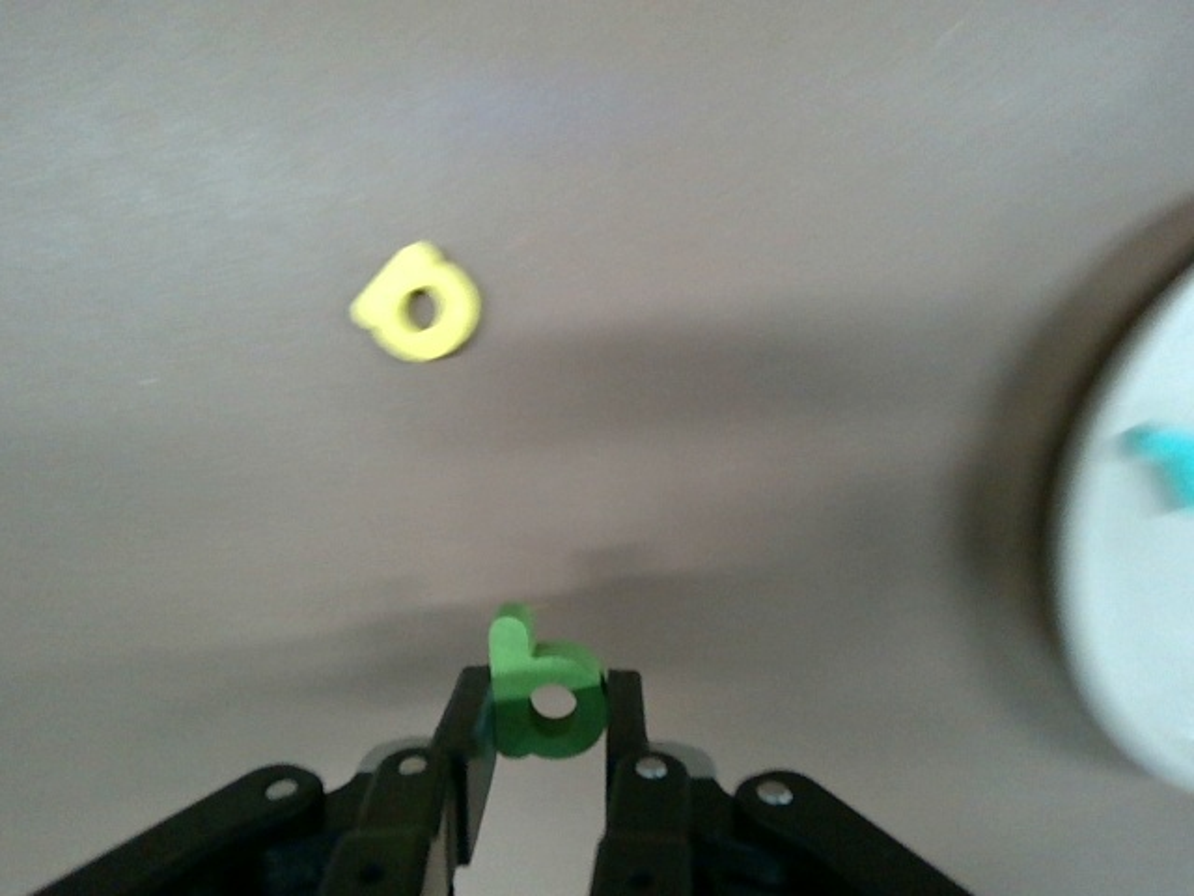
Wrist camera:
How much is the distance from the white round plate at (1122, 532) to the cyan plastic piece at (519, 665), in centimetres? 18.5 cm
